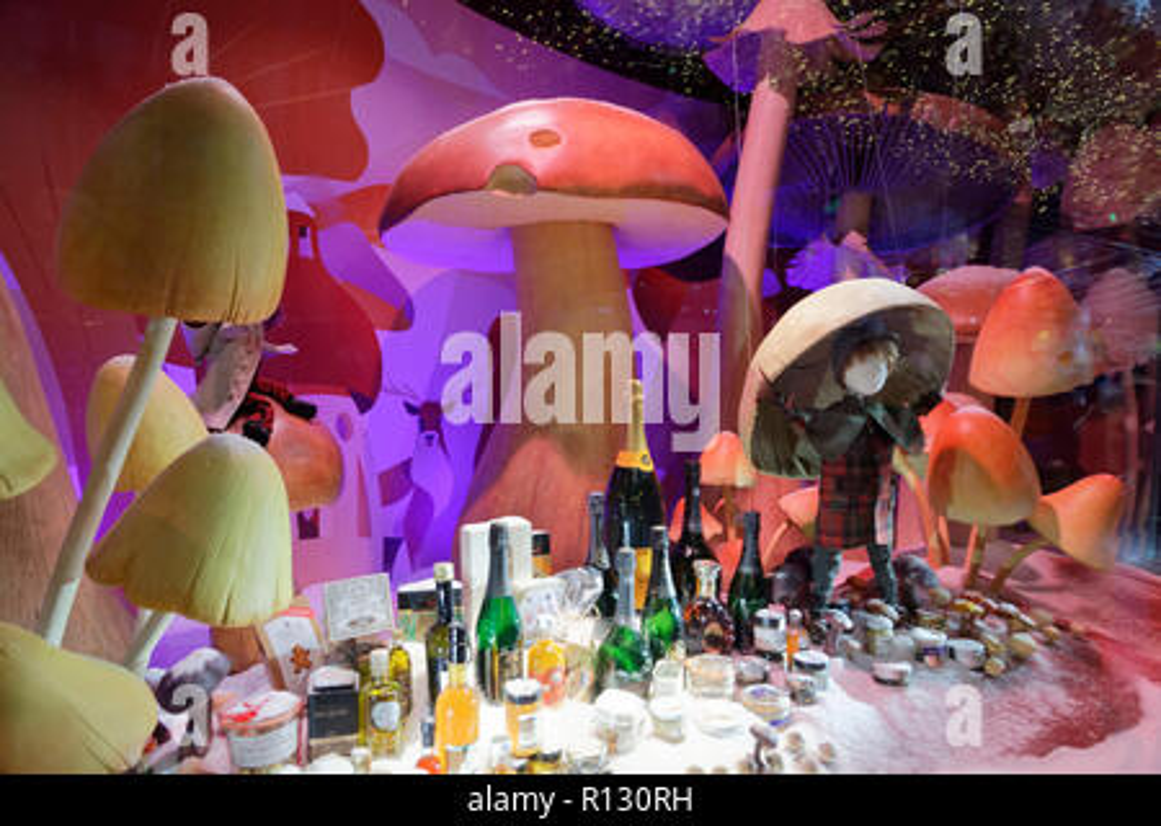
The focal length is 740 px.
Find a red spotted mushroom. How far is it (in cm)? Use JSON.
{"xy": [561, 264], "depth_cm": 189.6}
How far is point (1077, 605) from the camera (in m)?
1.71
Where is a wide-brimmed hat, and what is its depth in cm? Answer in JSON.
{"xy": [813, 365], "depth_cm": 174.9}
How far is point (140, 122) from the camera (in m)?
1.07
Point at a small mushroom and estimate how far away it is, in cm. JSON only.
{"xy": [202, 543], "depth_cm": 105.9}
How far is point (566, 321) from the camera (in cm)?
189.4
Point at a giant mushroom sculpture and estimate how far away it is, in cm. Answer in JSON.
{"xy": [163, 259], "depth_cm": 104.7}
